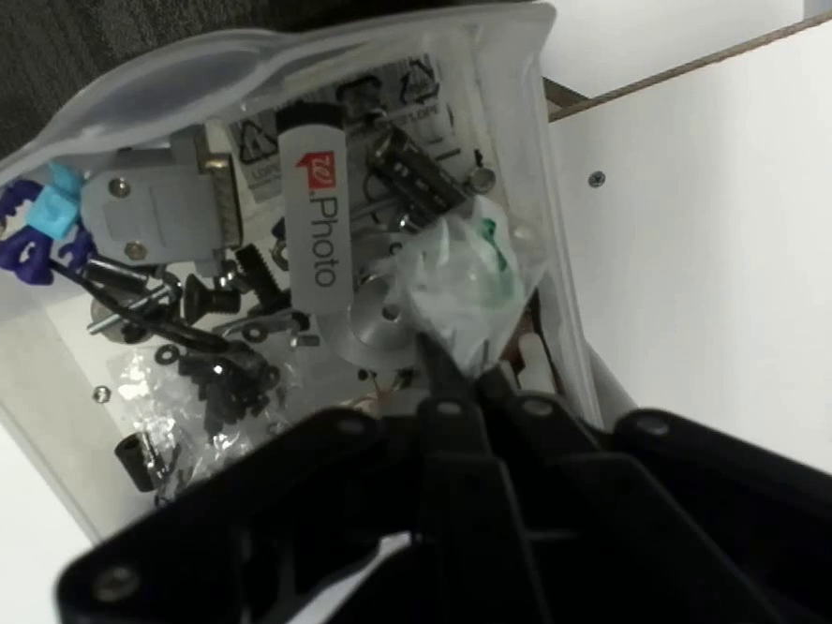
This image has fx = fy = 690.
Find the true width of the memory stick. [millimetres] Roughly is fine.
The memory stick: about 16 millimeters.
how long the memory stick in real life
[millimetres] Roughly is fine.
About 53 millimeters.
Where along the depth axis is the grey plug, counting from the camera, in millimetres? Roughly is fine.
175 millimeters, roughly.
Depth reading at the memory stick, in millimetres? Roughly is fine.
Somewhere near 174 millimeters.
